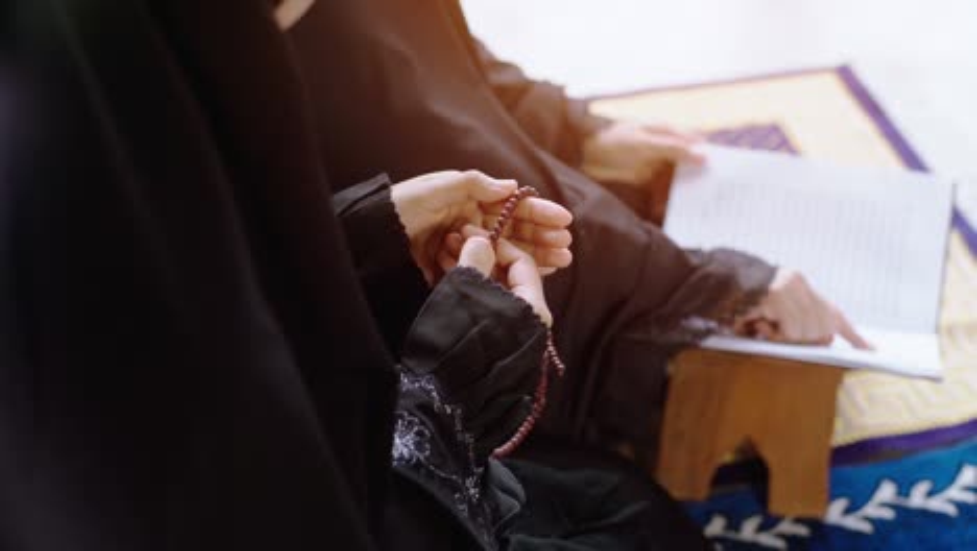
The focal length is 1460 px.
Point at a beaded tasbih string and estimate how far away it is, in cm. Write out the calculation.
Pixel: (550, 351)
Edge pixels: (516, 190), (525, 439)
Size in the image = √((525 - 516)² + (439 - 190)²) = 249 px
Actual size ≈ 20.4 cm
Distance from the camera = focal length × actual size / size in the image = 1460 × 20.4 / 249 = 119.6 cm
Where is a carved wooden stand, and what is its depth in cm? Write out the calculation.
Pixel: (752, 418)
Edge pixels: (666, 408), (829, 443)
Size in the image = √((829 - 666)² + (443 - 408)²) = 167 px
Actual size ≈ 16.6 cm
Distance from the camera = focal length × actual size / size in the image = 1460 × 16.6 / 167 = 145.1 cm
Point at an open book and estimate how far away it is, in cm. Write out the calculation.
Pixel: (829, 247)
Edge pixels: (679, 168), (938, 303)
Size in the image = √((938 - 679)² + (303 - 168)²) = 292 px
Actual size ≈ 28.6 cm
Distance from the camera = focal length × actual size / size in the image = 1460 × 28.6 / 292 = 143.0 cm
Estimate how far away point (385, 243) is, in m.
1.082
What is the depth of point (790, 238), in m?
1.445
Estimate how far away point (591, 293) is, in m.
1.316
